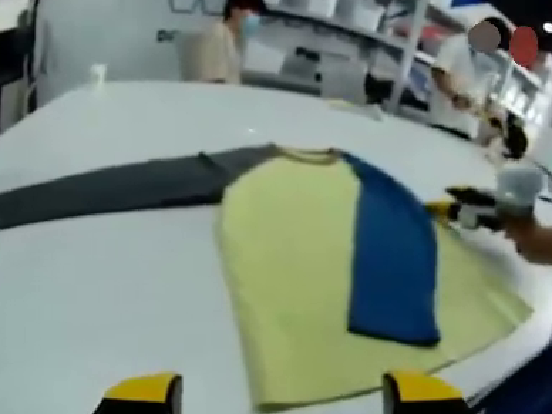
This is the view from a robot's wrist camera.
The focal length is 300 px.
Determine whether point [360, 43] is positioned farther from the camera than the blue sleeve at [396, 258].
yes
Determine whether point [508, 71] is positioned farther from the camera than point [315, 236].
yes
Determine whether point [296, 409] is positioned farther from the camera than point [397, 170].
no
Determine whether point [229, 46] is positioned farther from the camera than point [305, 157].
yes
